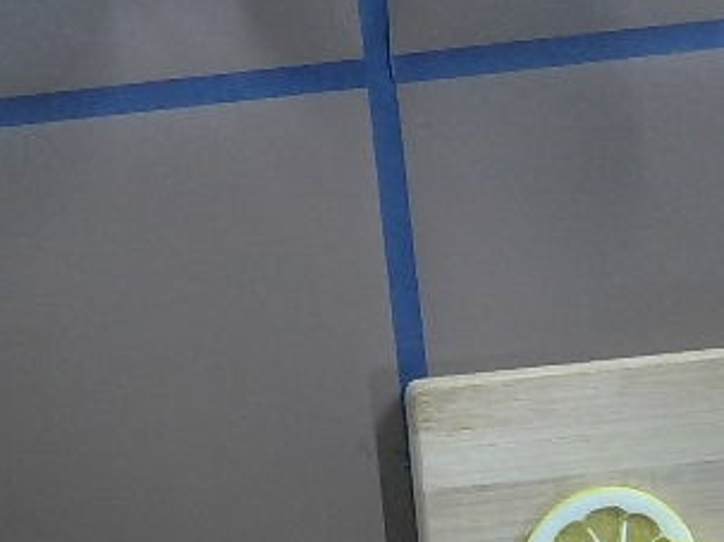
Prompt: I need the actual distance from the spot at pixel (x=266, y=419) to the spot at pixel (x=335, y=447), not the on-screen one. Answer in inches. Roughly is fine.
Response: 1 inch.

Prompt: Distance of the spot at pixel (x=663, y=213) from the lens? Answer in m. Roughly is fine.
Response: 0.39 metres.

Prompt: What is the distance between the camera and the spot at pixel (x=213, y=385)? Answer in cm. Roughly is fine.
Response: 38 centimetres.

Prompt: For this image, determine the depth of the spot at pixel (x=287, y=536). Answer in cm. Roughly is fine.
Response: 37 centimetres.

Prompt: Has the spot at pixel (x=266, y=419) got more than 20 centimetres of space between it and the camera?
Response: Yes.

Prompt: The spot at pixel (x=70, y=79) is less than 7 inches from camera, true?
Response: No.

